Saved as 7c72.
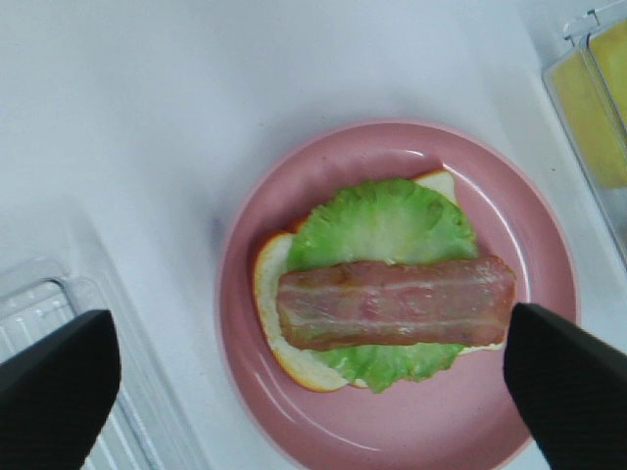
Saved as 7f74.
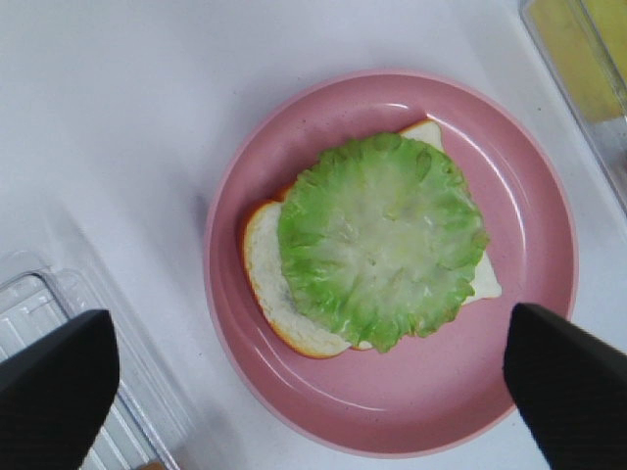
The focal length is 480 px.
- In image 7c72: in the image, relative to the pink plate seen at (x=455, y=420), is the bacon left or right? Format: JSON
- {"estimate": "left"}
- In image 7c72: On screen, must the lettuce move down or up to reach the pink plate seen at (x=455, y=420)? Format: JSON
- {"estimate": "down"}
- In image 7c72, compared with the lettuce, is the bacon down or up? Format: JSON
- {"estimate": "down"}
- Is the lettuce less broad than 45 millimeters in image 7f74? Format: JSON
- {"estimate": false}
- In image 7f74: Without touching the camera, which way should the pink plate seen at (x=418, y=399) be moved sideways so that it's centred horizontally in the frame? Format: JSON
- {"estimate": "left"}
